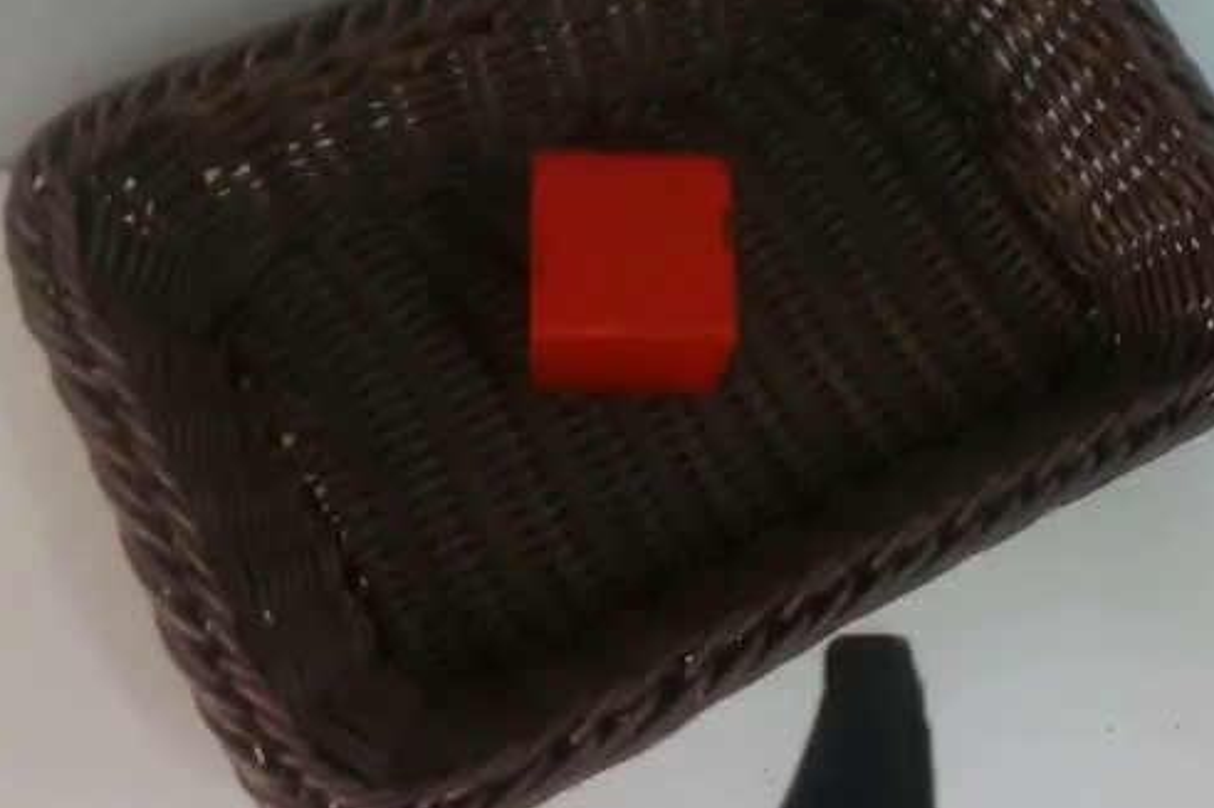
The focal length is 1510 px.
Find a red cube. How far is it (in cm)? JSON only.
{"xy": [631, 250], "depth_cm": 37.2}
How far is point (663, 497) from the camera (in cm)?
41.0
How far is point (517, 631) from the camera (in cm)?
39.3
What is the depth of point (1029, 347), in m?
0.443
